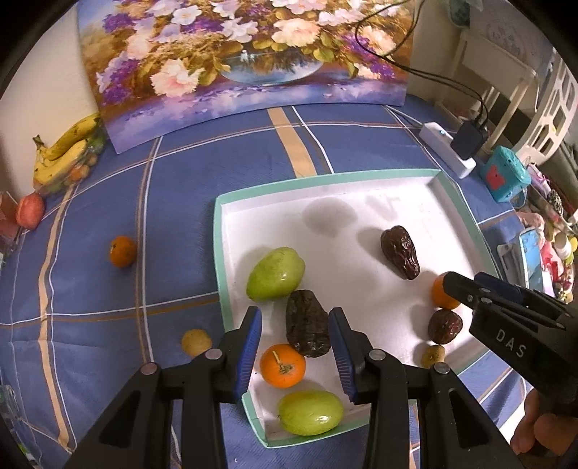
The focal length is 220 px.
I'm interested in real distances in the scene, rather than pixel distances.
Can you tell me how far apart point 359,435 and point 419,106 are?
625 millimetres

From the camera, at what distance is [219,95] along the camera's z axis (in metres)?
0.281

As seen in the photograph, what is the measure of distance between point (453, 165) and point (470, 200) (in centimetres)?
7.3

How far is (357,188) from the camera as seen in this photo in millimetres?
244

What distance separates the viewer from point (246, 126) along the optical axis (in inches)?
11.71

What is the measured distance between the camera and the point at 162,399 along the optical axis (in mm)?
54

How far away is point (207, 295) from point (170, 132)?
0.999 feet

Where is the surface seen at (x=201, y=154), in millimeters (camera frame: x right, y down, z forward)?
(-127, -139, 269)

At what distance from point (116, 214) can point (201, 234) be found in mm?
147

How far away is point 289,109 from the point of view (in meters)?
0.324

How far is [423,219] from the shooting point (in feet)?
0.780

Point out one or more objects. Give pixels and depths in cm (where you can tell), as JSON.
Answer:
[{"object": "red apple", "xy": [29, 215]}, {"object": "tangerine", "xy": [123, 250], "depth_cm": 18.7}, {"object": "dark wrinkled fruit", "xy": [307, 328], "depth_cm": 15.7}, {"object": "small yellow fruit", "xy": [196, 342], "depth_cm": 16.0}]

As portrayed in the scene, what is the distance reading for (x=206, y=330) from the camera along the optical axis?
183 mm

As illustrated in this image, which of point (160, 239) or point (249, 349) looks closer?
point (249, 349)

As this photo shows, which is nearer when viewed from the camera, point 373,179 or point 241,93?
point 373,179

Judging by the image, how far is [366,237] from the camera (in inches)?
8.81

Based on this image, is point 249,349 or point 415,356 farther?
point 415,356

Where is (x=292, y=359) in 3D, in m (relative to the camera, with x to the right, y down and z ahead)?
(0.000, 0.077, 0.148)
